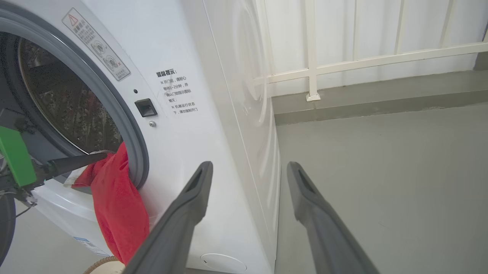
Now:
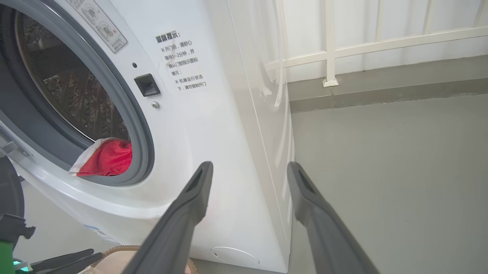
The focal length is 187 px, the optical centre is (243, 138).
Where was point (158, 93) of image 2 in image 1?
[155, 114]
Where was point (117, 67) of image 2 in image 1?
[120, 92]
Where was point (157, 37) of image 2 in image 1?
[157, 73]
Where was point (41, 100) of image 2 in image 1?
[37, 115]
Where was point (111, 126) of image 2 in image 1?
[103, 139]
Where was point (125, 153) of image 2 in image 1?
[119, 165]
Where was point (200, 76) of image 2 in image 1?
[193, 103]
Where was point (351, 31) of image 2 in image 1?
[331, 51]
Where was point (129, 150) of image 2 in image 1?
[124, 163]
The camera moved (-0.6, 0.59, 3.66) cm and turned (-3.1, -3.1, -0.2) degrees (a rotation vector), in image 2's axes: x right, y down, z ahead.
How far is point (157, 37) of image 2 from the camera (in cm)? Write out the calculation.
In image 1: (157, 73)
Lens distortion: small
Corrected for the turn = (157, 73) rotated by (3.1, 3.1, 0.2) degrees = (168, 63)
Disparity in y = 63 - 37 = 26 px
Pixels from centre = 63 - 138 = -75 px
Depth = (focal length * move down - pixels from centre * move ahead) / disparity = (187 * 0.59 - (-75) * 3.66) / 26 = (110.33 - (-274.5)) / 26 = 384.83 / 26 = 14.8 cm
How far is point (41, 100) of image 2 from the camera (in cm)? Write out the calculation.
In image 1: (37, 115)
Lens distortion: too large to triangulate
Estimated depth ≈ 36.6 cm
